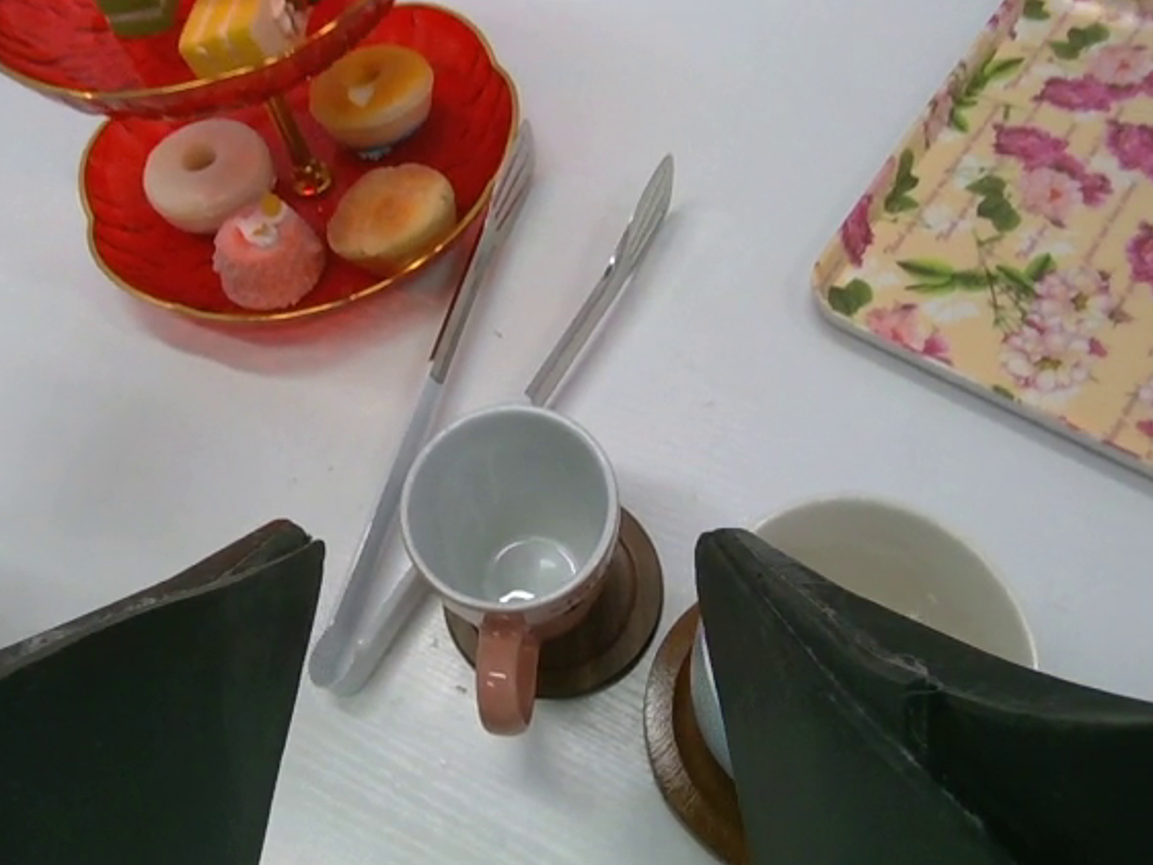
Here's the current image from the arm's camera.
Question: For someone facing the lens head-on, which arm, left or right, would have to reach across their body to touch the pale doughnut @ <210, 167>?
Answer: Left

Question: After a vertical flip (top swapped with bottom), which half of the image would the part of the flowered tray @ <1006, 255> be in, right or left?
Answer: Right

